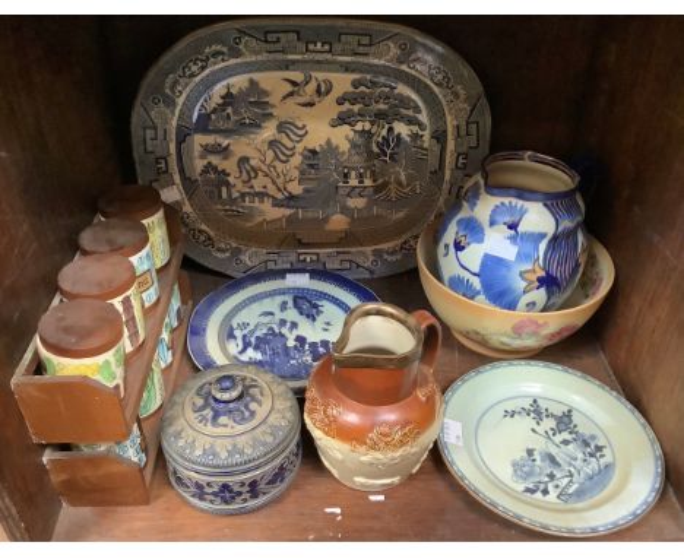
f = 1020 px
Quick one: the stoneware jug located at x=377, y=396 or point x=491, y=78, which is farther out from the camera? Point x=491, y=78
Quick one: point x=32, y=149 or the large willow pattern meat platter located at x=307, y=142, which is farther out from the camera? The large willow pattern meat platter located at x=307, y=142
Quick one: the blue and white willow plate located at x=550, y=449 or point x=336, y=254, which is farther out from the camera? Point x=336, y=254
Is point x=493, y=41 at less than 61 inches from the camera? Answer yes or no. Yes
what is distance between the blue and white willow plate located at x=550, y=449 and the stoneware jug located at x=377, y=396 Roughly 9.0 inches
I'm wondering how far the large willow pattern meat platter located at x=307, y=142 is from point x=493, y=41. Roughly 9.6 inches
